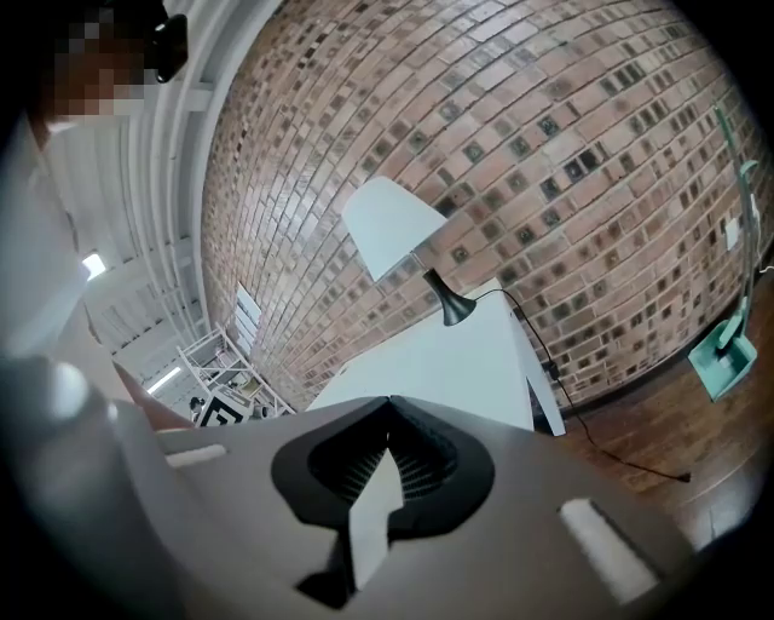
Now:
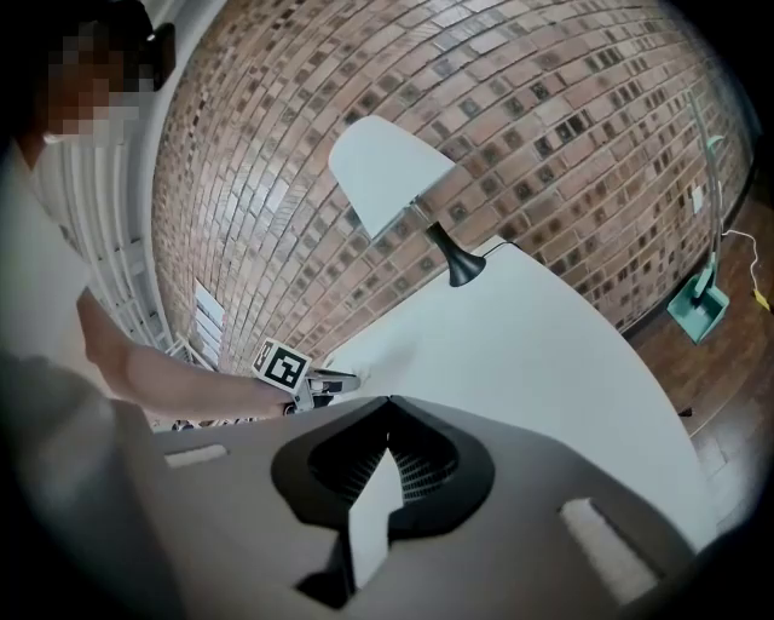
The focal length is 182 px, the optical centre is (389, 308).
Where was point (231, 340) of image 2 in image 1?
[264, 337]
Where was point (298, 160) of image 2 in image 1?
[325, 199]
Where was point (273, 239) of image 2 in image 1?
[306, 261]
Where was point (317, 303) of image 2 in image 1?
[338, 318]
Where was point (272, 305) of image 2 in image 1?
[302, 314]
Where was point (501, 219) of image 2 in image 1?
[501, 262]
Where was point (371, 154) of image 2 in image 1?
[371, 218]
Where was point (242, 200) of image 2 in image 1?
[280, 225]
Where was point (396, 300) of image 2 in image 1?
[403, 326]
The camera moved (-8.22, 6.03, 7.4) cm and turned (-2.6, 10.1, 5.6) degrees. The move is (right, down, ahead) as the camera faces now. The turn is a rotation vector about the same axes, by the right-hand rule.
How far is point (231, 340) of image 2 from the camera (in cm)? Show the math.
Same point in image 1: (264, 337)
Lens distortion: too large to triangulate
Depth ≈ 105.6 cm
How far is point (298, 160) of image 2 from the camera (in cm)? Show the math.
Same point in image 1: (325, 199)
Lens distortion: too large to triangulate
Depth ≈ 41.2 cm
